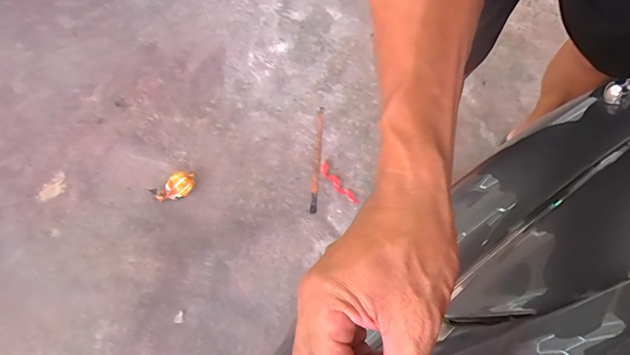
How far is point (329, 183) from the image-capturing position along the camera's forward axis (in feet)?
3.392

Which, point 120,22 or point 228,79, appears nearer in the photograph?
point 228,79

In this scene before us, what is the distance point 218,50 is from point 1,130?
2.088 ft

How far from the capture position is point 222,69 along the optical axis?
3.837 ft

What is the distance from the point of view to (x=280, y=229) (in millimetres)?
967

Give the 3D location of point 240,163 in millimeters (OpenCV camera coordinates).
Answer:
(-194, -37, 1051)

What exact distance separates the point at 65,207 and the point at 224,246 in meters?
0.415

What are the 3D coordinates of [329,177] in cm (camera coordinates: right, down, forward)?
(3.7, 0.1, 102.0)

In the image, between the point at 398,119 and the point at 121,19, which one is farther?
the point at 121,19

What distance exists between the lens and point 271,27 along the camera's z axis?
4.219 feet

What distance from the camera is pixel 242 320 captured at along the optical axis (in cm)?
86.5

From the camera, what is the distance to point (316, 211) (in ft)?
3.276

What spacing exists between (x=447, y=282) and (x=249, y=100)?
1008 mm

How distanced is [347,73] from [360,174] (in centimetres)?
33.8

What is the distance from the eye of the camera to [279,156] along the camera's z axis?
106.5cm

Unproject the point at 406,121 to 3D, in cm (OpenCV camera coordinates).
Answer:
(5.4, -3.3, 24.1)

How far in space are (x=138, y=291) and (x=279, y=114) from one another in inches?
21.85

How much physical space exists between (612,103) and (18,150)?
1.296 metres

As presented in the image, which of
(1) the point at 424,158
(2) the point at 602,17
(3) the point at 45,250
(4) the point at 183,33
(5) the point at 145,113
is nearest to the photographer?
(1) the point at 424,158

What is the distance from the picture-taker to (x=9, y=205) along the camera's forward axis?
1015 millimetres

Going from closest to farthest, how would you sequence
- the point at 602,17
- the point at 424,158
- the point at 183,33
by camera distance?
the point at 424,158
the point at 602,17
the point at 183,33

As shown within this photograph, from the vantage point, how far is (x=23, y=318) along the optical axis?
0.883 meters

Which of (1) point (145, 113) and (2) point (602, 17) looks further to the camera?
(1) point (145, 113)
